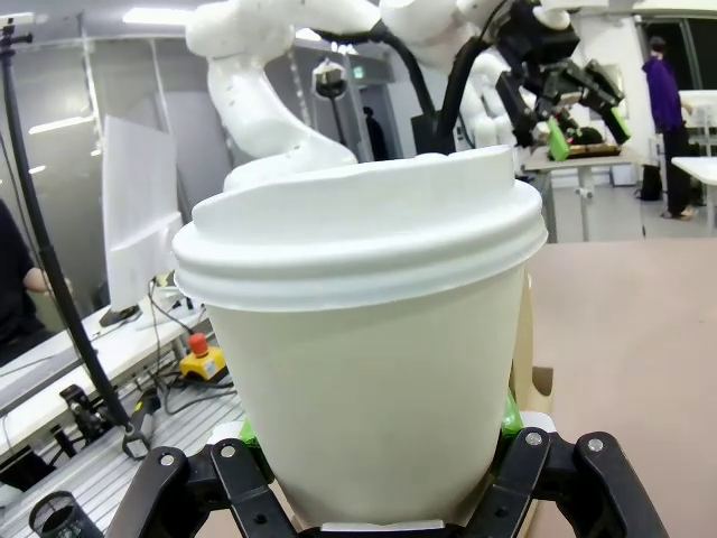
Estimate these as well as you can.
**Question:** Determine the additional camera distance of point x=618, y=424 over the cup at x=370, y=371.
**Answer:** ~20.1 centimeters

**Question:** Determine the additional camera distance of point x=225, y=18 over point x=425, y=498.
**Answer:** ~49.2 centimeters

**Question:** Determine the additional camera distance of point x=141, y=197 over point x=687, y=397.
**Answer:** ~55.8 centimeters

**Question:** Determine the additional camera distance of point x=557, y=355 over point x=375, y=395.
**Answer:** ~31.6 centimeters

